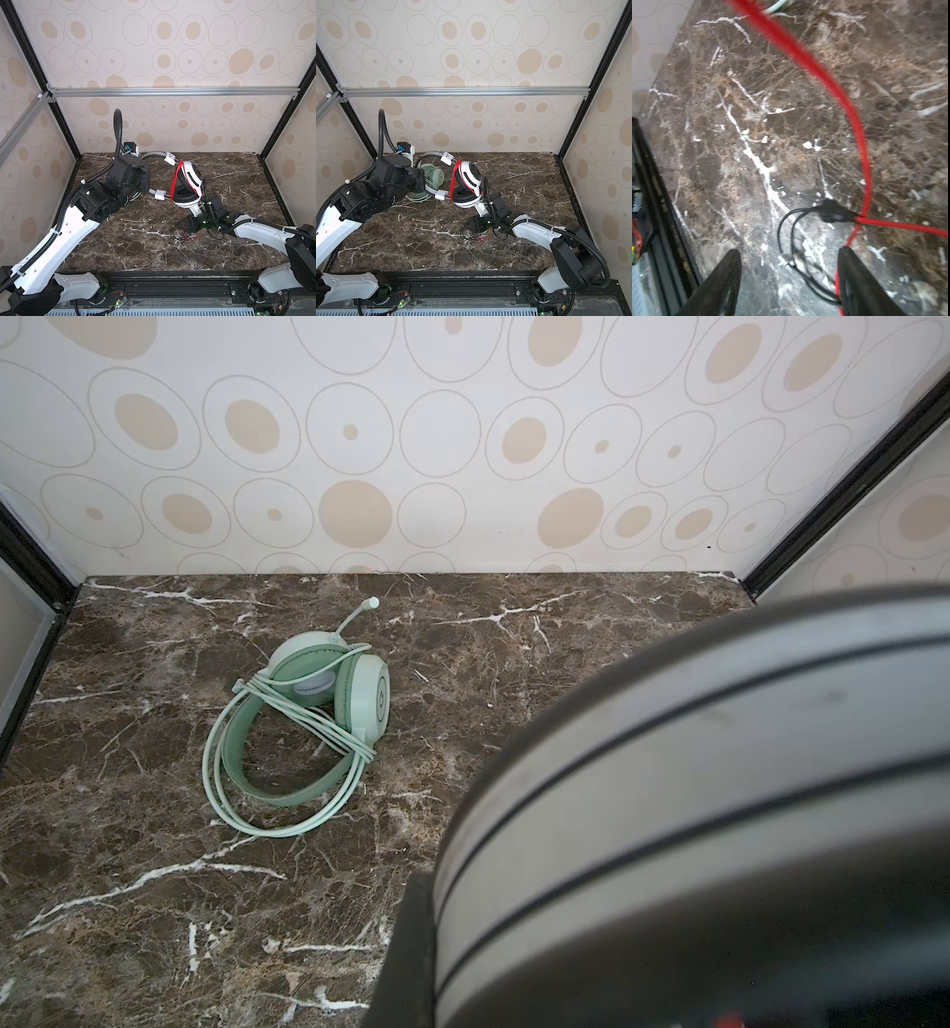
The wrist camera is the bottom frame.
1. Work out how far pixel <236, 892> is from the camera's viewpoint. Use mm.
388 mm.
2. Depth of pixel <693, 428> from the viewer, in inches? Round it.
22 in.
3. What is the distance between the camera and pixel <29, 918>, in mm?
342 mm.
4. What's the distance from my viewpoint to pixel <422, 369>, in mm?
437 mm.
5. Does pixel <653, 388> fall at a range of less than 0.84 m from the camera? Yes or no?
Yes.
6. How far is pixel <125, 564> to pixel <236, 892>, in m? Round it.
0.47 m.
